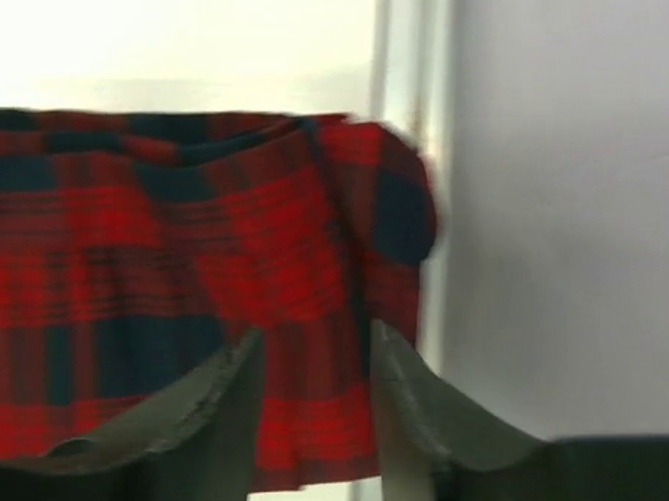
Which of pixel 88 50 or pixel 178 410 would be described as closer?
pixel 178 410

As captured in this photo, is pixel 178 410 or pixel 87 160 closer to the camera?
pixel 178 410

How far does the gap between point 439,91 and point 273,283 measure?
0.602 ft

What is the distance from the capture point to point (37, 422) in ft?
0.891

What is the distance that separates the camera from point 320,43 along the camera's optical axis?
0.340m

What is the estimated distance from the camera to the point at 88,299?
0.864 feet

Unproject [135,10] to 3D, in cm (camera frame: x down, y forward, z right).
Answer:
(-13.2, 32.0, -10.9)

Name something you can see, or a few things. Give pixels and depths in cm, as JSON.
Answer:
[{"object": "skirt", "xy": [115, 289], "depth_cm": 26.5}]

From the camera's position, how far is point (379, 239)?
10.55 inches

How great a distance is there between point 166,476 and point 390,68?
0.325 metres

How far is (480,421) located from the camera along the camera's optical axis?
0.272 feet

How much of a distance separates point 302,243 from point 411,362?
0.492ft

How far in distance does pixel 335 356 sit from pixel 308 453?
0.177 feet

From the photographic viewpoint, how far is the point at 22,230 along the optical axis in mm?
244

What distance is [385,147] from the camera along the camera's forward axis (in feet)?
0.872

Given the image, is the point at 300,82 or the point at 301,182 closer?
the point at 301,182

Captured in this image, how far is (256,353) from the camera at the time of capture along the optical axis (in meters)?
0.126

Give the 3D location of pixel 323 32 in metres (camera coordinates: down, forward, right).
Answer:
(-0.127, 0.340, -0.006)
